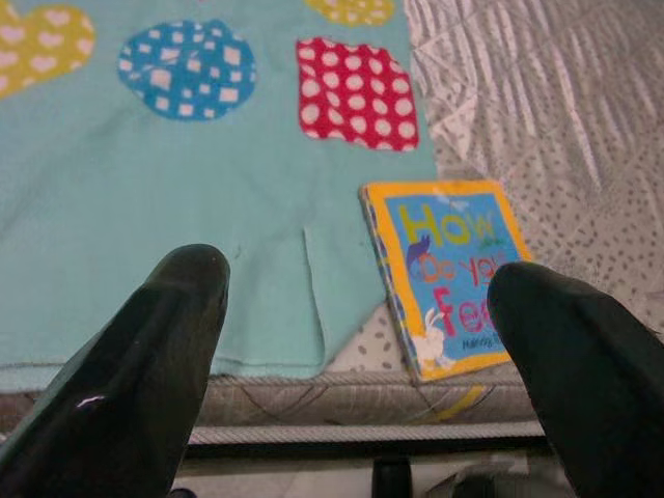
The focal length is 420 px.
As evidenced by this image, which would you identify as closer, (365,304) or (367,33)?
(365,304)

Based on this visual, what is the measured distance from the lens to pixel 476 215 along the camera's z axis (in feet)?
1.44

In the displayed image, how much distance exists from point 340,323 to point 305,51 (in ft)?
1.03

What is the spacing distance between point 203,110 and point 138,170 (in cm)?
9.0

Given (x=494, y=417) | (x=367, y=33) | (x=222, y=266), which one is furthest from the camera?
(x=367, y=33)

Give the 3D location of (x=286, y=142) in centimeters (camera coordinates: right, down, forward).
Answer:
(-4.9, -10.5, 41.4)

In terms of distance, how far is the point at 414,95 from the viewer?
0.50 metres

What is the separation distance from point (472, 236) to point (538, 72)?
31.8 centimetres

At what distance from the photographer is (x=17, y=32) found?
0.39 m

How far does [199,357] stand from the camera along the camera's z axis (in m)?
0.08

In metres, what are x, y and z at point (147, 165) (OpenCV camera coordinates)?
(-0.165, -0.073, 0.365)

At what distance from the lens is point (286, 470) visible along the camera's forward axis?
68.6cm

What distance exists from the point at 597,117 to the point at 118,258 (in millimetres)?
612

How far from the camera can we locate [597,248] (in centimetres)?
47.2

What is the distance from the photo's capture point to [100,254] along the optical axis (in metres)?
0.32

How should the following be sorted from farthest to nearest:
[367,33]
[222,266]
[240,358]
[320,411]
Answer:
[367,33], [320,411], [240,358], [222,266]

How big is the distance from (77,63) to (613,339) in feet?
1.55

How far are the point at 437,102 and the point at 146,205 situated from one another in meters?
0.35

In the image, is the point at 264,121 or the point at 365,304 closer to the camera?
the point at 365,304

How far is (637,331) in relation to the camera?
6.8 centimetres

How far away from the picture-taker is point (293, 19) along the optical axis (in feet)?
1.61

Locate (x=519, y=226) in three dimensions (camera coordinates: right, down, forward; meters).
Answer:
(0.202, -0.024, 0.460)
